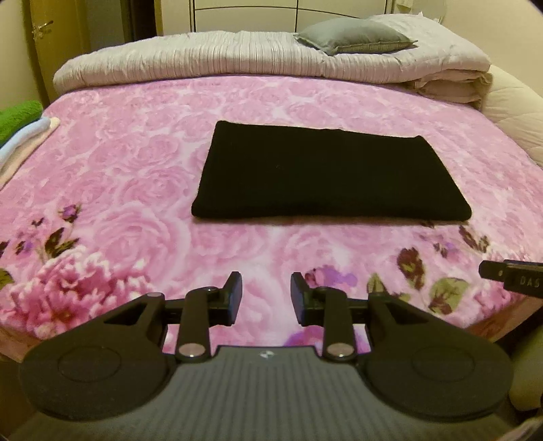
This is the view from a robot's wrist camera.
Okay, the surface at x=125, y=225 versus the surface at x=78, y=67: which one's closer to the camera?
[A] the surface at x=78, y=67
[B] the surface at x=125, y=225
B
Okay, the surface at x=140, y=173 versus the surface at x=389, y=282: which one's closer to the camera?
[A] the surface at x=140, y=173
[B] the surface at x=389, y=282
B
If you stretched a string from the surface at x=140, y=173 straight to the surface at x=292, y=267, how long would it be?
[A] 0.289 m
[B] 0.093 m
[C] 0.164 m
A
depth of the surface at x=342, y=271
[A] 1.132 m
[B] 0.550 m
[C] 0.267 m
[D] 2.329 m
C
